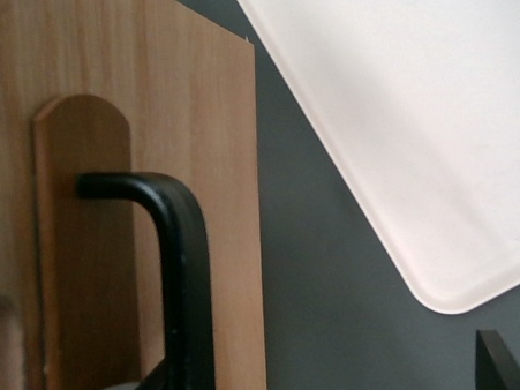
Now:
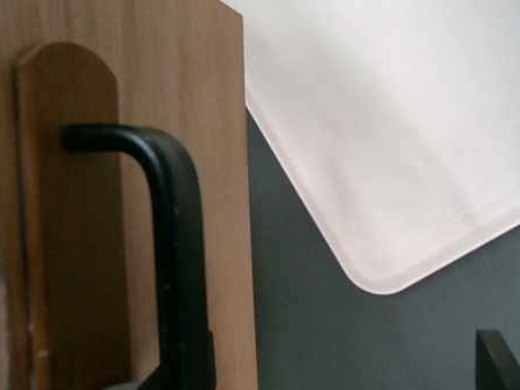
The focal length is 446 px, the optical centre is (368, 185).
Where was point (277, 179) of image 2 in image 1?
[340, 196]
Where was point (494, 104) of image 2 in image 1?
out of view
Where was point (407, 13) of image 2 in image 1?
[476, 28]
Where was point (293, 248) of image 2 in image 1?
[356, 265]
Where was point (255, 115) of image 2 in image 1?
[319, 132]
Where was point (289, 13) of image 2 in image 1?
[354, 29]
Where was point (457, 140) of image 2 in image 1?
out of view
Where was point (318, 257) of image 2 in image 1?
[382, 275]
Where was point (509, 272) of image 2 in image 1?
out of view
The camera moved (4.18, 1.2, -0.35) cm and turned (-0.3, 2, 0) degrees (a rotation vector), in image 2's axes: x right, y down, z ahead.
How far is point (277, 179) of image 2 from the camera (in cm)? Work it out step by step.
Match in image 1: (340, 196)
Lens distortion: small
Corrected for the turn = (340, 196) rotated by (0.3, -2, 0) degrees = (324, 194)
Shift in x = 324 − 277 = 47 px
Pixels from centre = 324 − 368 = -44 px
Depth = (focal length × move right − pixels from centre × move ahead) ÷ shift = (446 × 4.18 − (-44) × (-0.35)) ÷ 47 = (1864.28 − 15.4) ÷ 47 = 1848.88 ÷ 47 = 39.3 cm
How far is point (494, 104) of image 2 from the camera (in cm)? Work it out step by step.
Match in image 1: out of view, so can't triangulate
Depth ≈ 34.2 cm
